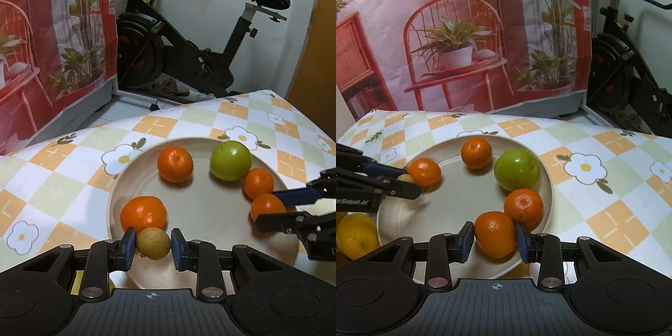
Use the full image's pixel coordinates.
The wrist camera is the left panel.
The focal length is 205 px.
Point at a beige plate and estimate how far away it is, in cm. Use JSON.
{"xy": [182, 278], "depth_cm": 16.8}
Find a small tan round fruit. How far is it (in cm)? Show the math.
Location: (153, 243)
Edges: (153, 226), (153, 260)
Span in pixels = 260 - 226 = 34 px
Real span ≈ 2.4 cm
Distance = focal length × real span / span in pixels = 205 × 2.4 / 34 = 14.5 cm
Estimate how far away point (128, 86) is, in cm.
120.3
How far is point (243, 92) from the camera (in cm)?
118.1
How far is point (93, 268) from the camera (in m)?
0.08
